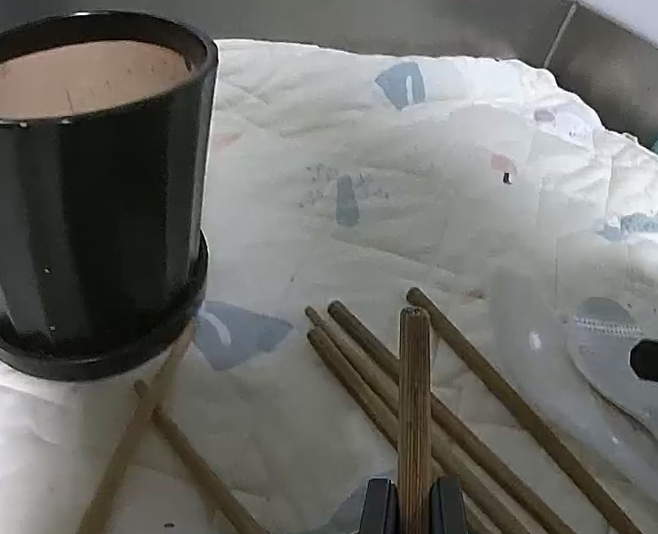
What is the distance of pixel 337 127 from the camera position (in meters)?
0.376

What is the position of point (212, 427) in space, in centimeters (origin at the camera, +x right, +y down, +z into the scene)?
(-4.5, 5.9, 19.9)

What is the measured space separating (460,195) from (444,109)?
114 mm

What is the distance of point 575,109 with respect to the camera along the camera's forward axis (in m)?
0.478

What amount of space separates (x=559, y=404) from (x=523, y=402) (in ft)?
0.075

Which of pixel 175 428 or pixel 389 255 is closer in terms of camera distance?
pixel 175 428

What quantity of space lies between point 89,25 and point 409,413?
20.1 centimetres

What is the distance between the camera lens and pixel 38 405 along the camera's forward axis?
7.45 inches

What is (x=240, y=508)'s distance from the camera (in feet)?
0.573

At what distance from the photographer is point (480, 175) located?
0.373m

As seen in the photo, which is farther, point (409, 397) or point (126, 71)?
point (126, 71)

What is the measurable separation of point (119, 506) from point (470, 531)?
12.9 centimetres

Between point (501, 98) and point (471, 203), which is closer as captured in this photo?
point (471, 203)

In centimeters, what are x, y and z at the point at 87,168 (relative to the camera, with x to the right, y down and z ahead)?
(-7.2, -3.0, 14.9)

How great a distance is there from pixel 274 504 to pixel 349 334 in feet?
0.290

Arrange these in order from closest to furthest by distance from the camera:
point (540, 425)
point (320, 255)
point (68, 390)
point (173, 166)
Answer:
point (173, 166), point (68, 390), point (540, 425), point (320, 255)

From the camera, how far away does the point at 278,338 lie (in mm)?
237

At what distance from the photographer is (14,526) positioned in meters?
0.152

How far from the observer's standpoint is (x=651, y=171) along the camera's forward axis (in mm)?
405

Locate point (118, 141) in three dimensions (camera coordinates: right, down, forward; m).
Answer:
(-0.062, -0.038, 0.150)

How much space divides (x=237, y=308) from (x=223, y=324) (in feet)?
0.039

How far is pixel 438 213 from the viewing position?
329 millimetres

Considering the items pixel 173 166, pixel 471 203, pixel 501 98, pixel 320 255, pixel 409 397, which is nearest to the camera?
pixel 409 397
